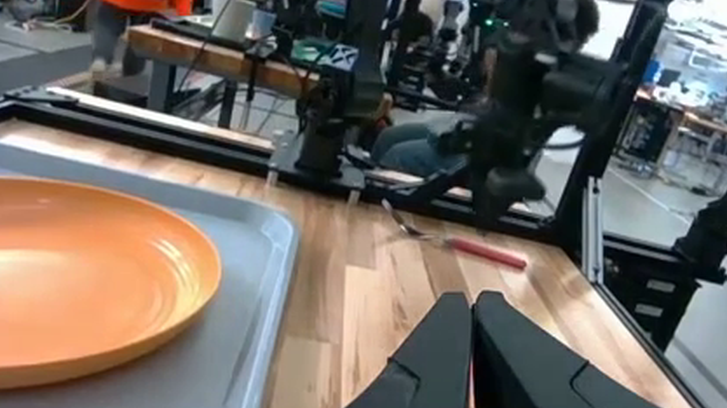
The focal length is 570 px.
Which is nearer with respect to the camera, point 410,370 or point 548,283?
point 410,370

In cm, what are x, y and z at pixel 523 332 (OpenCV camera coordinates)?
(2.4, 1.9, 8.2)

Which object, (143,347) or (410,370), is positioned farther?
(143,347)

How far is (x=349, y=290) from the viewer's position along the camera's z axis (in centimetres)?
52.9

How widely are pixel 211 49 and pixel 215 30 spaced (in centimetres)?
20.3

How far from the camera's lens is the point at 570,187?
30.64 inches

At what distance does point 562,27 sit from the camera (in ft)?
1.940

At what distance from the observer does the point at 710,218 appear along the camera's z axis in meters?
0.816

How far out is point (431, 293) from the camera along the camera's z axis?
1.831ft

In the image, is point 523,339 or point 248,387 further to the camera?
point 248,387

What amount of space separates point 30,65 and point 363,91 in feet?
13.825

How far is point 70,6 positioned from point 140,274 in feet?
19.072

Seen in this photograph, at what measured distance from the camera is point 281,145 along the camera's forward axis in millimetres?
791

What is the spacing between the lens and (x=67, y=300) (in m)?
0.411

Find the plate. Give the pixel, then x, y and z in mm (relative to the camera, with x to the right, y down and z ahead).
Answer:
[18, 274], at (-241, 50, 426)

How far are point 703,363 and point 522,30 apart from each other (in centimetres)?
267.9

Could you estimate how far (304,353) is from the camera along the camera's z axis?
423 millimetres

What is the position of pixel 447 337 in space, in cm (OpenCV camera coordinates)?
(1.2, 2.0, 8.1)
